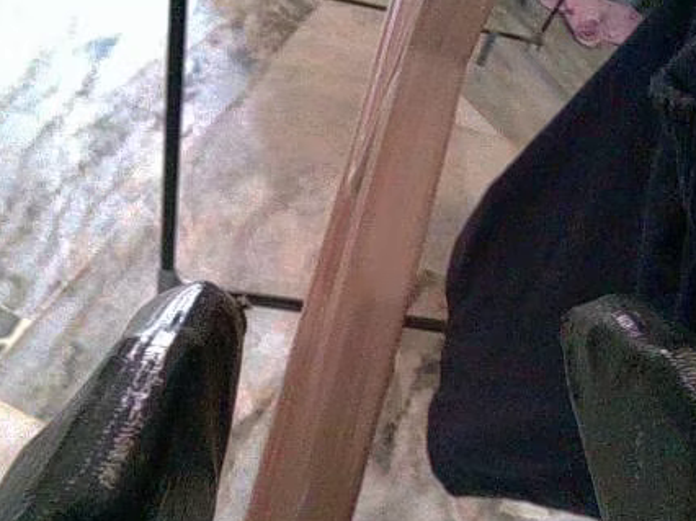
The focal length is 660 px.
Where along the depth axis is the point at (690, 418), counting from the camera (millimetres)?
68 mm
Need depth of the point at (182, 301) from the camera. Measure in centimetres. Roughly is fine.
9 cm
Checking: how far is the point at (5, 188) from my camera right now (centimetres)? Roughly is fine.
90 cm
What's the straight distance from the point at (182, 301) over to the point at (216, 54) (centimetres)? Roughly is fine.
108 cm
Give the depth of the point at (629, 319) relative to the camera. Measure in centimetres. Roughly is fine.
9 cm
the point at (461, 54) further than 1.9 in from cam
Yes
